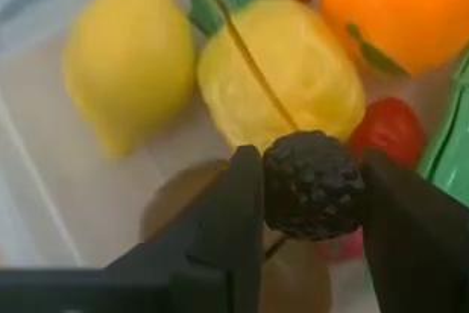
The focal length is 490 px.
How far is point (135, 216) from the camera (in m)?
0.186
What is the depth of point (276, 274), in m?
0.134
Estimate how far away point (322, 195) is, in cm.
9.9
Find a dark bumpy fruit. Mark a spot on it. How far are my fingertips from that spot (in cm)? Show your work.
Where the fingertips would meet: at (311, 185), depth ≈ 10.9 cm
Dark bumpy fruit: at (314, 181), depth ≈ 9.9 cm
Ahead = object depth − fingertip depth = 9.9 − 10.9 = -1.0 cm
Right of the fingertips ≈ 0.0 cm
Down from the fingertips ≈ -0.2 cm
Straight-line distance = √(ahead² + right² + down²) = √((-1.0)² + 0.0² + (-0.2)²) = 1.0 cm
